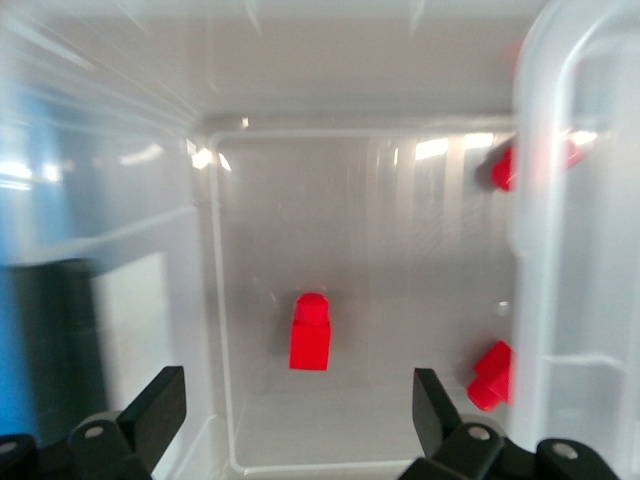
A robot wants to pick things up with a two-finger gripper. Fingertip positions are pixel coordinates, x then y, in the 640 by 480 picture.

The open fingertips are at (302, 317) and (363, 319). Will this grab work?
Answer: No

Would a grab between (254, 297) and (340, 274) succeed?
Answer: No

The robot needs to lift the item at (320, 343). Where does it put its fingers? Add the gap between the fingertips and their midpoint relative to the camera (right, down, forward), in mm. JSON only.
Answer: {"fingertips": [[278, 322], [340, 324]], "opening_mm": 53, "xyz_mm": [-11, 68, 330]}

